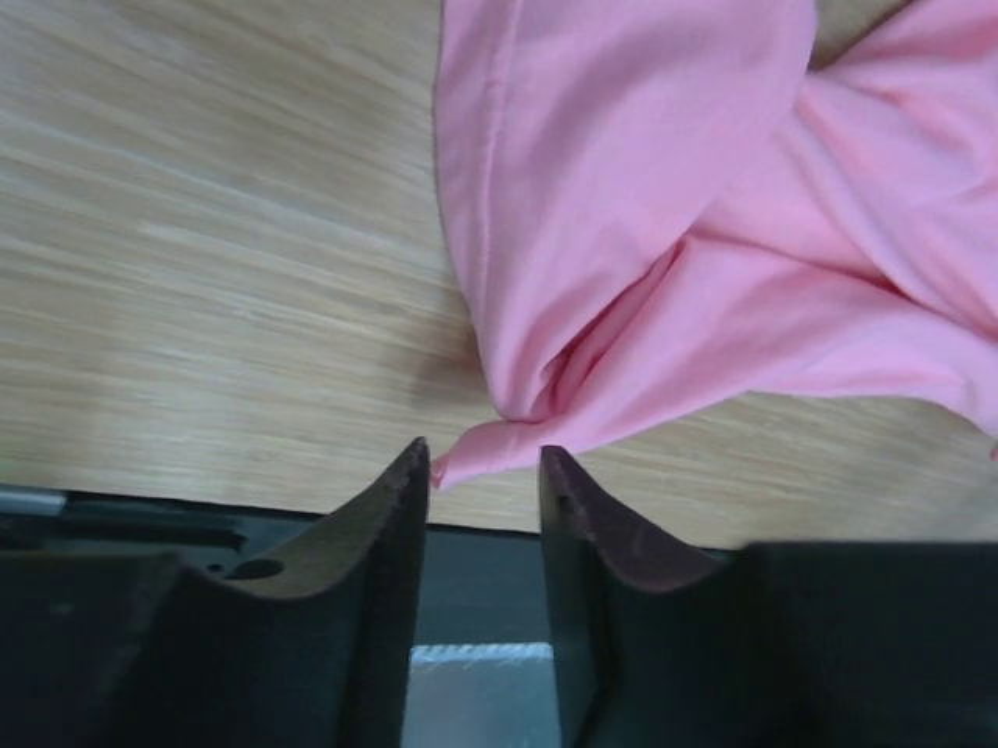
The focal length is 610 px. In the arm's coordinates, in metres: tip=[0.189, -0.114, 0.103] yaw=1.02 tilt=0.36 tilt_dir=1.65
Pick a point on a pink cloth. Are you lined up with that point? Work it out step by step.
Pink cloth: at (691, 222)
Going straight down, the gripper lands at: (412, 277)
Offset right in the image ≈ 0.091 m
Offset up in the image ≈ 0.022 m
Image right, in the arm's axes = (cos(yaw), sin(yaw)) = (cos(1.02), sin(1.02)) = (0.523, 0.852)
Image up, in the arm's axes = (-sin(yaw), cos(yaw)) = (-0.852, 0.523)
Move = offset right * image right + offset up * image up = 0.091 * (0.523, 0.852) + 0.022 * (-0.852, 0.523) = (0.029, 0.089) m
Goal = tip + move = (0.189, -0.114) + (0.029, 0.089) = (0.218, -0.025) m
Length of the move = sqrt(0.029^2 + 0.089^2) = 0.094 m
Lined up (within 0.02 m)? 0.094 >= 0.02, so no
